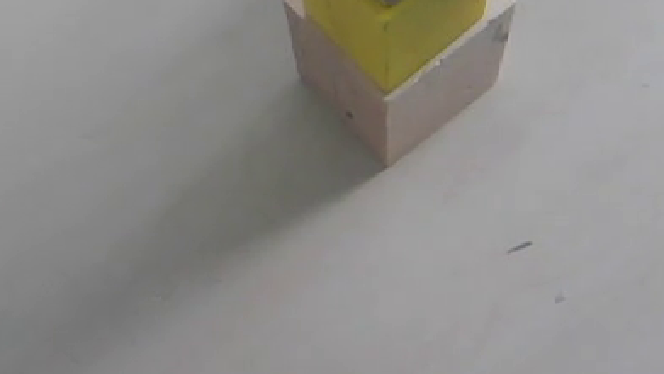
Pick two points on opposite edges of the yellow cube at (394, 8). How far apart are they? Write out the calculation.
Real span ≈ 8.1 cm
Edge pixels: (304, 3), (482, 13)
Apparent span = √((482 − 304)² + (13 − 3)²) = 178 px
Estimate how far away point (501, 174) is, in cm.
44.8
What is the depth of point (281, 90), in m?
0.48
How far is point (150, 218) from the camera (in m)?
0.46
